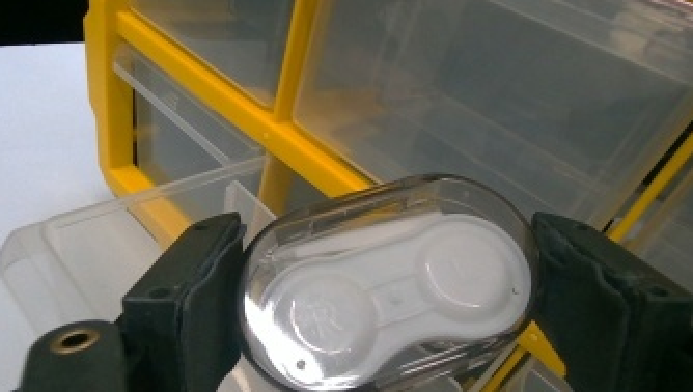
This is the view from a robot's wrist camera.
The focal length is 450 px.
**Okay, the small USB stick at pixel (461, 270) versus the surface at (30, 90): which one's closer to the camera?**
Can't see any small USB stick

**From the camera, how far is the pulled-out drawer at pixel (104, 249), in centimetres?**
26.1

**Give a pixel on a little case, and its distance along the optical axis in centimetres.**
(386, 287), 7.4 cm

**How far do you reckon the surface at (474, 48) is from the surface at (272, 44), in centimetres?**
8.2

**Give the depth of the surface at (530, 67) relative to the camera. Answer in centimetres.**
11.8

